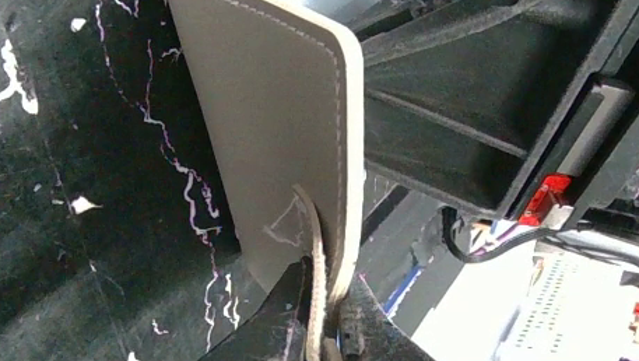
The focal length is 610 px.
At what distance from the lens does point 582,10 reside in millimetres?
145

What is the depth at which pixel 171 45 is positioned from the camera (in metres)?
0.162

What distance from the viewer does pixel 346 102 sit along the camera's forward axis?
0.116m

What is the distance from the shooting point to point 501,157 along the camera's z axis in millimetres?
176

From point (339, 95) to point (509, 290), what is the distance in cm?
63.8

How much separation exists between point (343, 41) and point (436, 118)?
0.064 meters

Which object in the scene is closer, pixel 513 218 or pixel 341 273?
pixel 341 273

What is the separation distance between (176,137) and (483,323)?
518mm

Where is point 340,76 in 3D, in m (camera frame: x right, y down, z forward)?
(0.004, -0.020, 0.115)

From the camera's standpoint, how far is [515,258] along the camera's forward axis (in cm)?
66.7

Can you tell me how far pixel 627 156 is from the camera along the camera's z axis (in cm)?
16.0

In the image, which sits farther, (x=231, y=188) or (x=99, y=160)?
(x=231, y=188)

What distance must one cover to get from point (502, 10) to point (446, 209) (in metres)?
0.269

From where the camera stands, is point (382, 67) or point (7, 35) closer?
point (7, 35)

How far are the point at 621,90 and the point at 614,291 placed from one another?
2.432 feet

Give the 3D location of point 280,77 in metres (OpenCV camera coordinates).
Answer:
(-0.008, -0.022, 0.131)

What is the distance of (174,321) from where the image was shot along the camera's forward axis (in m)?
0.190

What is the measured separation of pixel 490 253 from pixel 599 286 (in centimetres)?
45.6

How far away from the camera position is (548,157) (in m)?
0.165

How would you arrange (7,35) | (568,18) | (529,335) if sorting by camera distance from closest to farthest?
(7,35), (568,18), (529,335)

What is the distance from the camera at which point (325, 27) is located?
0.371 ft

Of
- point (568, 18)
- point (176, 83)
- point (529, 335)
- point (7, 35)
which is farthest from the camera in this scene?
point (529, 335)

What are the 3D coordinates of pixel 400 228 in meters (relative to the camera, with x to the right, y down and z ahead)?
(0.047, 0.028, 0.347)
